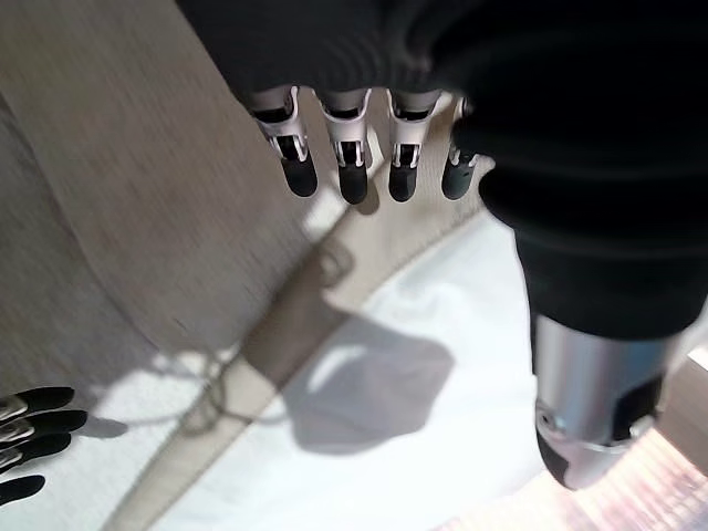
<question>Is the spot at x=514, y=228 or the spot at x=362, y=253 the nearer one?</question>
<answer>spot at x=514, y=228</answer>
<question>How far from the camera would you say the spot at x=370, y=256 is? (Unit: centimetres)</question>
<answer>25.2</answer>
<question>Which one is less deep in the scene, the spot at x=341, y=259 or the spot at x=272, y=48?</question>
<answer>spot at x=272, y=48</answer>
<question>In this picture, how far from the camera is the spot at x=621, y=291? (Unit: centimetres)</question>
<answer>6.6</answer>
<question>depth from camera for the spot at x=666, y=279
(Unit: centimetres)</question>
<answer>6.2</answer>
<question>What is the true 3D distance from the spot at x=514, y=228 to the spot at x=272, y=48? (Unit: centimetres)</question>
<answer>6.0</answer>
